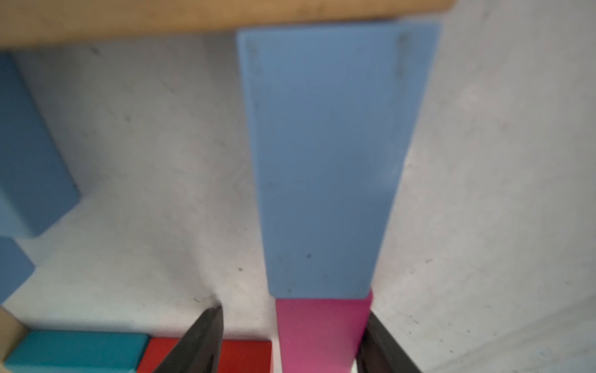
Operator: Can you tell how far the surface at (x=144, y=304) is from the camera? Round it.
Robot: 9 centimetres
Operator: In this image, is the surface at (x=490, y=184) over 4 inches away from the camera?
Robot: no
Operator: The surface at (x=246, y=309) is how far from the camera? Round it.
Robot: 10 centimetres
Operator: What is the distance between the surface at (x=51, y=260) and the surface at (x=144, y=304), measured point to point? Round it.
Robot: 4 centimetres
